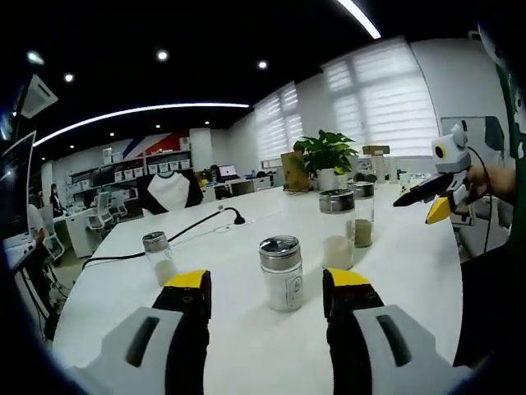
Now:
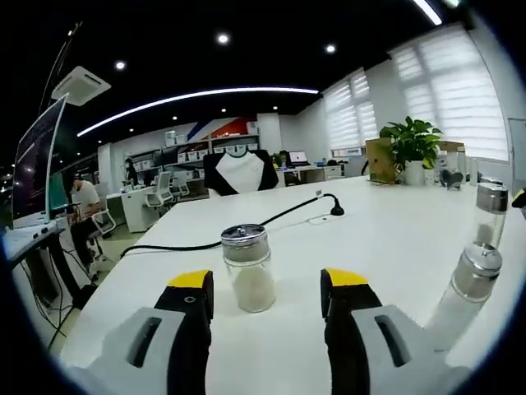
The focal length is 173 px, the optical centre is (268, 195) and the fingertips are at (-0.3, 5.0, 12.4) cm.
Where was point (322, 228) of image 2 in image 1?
[226, 235]
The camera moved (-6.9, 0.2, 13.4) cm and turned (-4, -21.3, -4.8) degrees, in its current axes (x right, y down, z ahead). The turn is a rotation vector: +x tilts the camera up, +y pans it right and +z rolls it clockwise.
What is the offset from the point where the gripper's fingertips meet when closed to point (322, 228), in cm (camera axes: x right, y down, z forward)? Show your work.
In image 1: (226, 235)
Lens distortion: too large to triangulate
Depth ≈ 36.0 cm
Right of the camera ≈ 11.8 cm
Down from the camera ≈ 7.2 cm
From the fingertips = (right, down, depth) - fingertips = (11.8, 7.2, 36.0) - (-0.3, 5.0, 12.4) = (12.1, 2.2, 23.6) cm
Between the fingers? no
